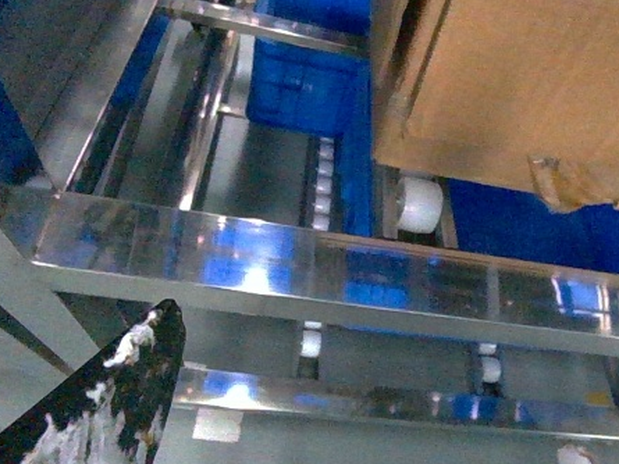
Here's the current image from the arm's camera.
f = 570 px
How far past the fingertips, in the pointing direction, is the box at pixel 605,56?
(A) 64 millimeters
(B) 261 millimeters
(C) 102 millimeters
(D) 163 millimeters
(D) 163 millimeters

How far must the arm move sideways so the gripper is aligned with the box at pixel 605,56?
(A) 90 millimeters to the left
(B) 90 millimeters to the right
(B) 90 millimeters to the right

